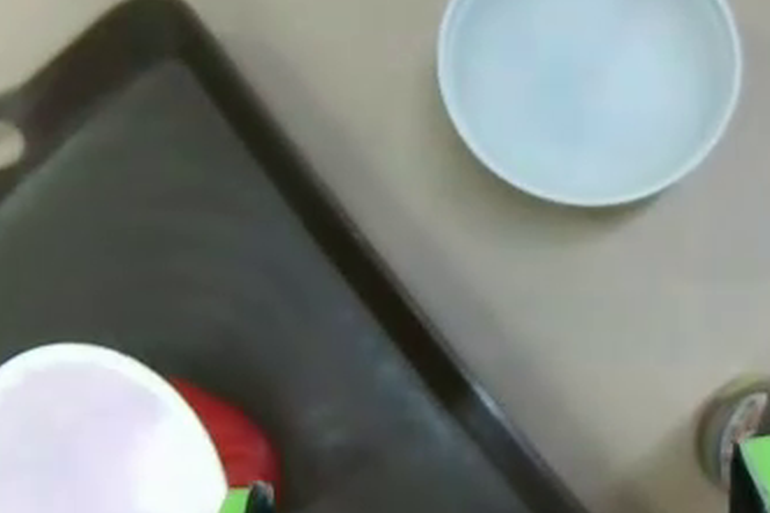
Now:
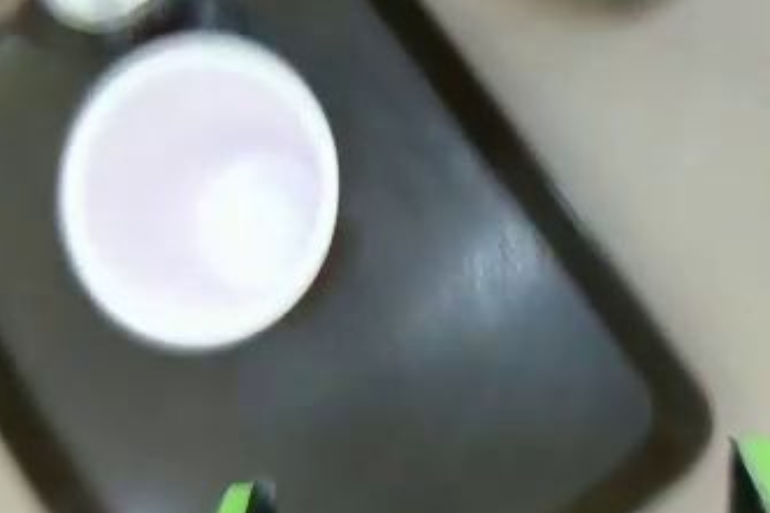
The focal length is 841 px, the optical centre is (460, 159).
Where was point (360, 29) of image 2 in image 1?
[298, 259]
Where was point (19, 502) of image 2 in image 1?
out of view
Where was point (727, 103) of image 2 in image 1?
[725, 321]
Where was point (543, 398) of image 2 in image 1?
out of view
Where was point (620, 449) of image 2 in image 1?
out of view
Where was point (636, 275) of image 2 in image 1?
out of view
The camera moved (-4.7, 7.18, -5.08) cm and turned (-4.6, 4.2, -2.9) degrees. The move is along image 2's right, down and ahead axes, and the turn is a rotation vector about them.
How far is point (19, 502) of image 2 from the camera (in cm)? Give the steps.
In image 1: out of view, so can't triangulate
Depth by eye ≈ 36.4 cm
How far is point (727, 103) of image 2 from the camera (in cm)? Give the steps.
In image 1: (725, 321)
Lens distortion: too large to triangulate
Depth by eye ≈ 39.2 cm
